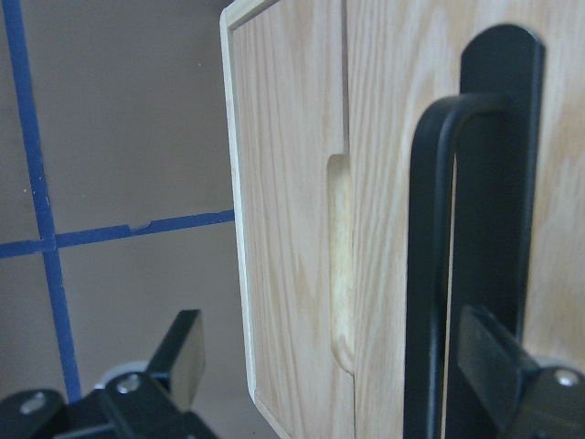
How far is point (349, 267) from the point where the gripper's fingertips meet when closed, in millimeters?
78

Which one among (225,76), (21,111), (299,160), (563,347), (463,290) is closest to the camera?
(563,347)

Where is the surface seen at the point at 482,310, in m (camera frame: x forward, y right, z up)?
(0.139, 0.059, -0.030)

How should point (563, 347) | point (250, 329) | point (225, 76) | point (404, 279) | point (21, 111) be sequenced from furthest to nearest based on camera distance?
point (250, 329), point (225, 76), point (21, 111), point (404, 279), point (563, 347)

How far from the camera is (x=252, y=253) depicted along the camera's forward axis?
0.341 m

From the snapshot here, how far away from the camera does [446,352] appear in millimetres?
161

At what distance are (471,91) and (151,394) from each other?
137 millimetres

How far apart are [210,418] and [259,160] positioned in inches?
9.31

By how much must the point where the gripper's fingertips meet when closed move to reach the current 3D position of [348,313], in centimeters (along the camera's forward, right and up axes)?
(8.3, 1.6, -1.5)

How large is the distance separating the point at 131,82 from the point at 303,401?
0.841 ft

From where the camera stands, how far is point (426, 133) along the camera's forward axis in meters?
0.132

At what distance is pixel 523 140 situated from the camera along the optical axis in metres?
0.136

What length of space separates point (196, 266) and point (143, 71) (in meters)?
0.154

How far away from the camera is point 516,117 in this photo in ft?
0.451

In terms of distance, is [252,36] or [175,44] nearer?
[252,36]

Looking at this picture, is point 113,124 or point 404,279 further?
point 113,124

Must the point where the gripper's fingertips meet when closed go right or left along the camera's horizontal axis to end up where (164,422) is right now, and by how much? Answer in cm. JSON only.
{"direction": "left", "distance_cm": 3.7}

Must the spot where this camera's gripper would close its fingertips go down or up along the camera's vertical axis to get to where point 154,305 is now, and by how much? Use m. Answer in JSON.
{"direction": "down", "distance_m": 0.030}

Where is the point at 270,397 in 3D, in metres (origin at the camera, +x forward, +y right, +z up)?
(0.349, -0.024, -0.146)

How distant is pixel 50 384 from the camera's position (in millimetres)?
312

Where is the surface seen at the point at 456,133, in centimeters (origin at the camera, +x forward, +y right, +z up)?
(13.0, 4.8, 2.6)

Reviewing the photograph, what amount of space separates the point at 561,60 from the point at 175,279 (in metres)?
0.297

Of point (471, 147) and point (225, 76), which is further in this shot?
point (225, 76)

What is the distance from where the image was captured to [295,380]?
30.2cm

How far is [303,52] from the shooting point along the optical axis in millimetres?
236

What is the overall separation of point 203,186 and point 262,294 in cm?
9.9

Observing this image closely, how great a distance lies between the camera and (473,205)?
0.151 m
